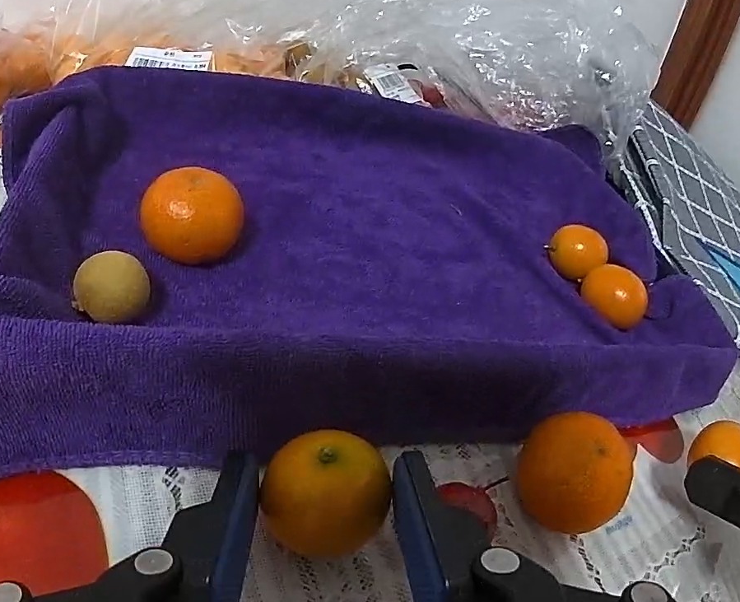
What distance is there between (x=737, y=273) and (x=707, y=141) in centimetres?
35.2

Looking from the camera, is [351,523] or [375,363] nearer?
[351,523]

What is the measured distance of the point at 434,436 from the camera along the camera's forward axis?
160 mm

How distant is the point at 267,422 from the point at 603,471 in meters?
0.104

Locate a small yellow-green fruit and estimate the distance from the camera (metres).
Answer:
(111, 286), 0.143 metres

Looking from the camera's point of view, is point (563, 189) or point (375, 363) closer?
point (375, 363)

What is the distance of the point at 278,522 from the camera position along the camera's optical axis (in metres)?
0.110

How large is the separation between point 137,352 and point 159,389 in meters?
0.011

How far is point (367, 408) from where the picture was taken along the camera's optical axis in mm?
143

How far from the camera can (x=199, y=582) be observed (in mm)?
69

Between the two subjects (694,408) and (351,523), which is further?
(694,408)

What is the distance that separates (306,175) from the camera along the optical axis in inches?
10.29

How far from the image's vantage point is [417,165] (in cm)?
31.0

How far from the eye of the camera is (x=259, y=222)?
21.6cm

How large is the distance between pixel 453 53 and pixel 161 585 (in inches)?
15.59

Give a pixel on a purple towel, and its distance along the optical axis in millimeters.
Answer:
(332, 277), 206 millimeters

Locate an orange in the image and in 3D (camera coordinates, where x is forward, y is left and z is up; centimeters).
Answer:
(323, 495), at (10.9, 1.0, -4.4)

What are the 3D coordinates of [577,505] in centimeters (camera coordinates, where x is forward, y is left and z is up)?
(13.8, -6.5, -6.1)

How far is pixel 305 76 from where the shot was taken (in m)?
0.326

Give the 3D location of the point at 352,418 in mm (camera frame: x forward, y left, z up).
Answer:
(144, 5, -34)
